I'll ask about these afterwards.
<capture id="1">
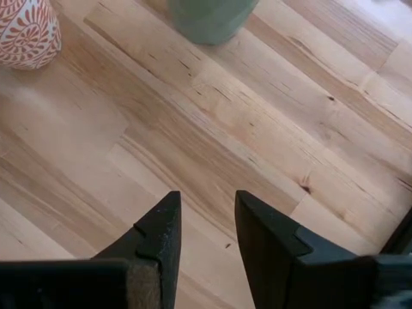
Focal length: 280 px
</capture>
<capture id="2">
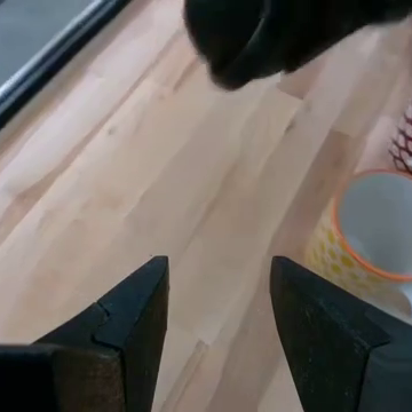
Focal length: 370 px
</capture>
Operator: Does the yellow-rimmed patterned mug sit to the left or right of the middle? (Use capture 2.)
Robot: right
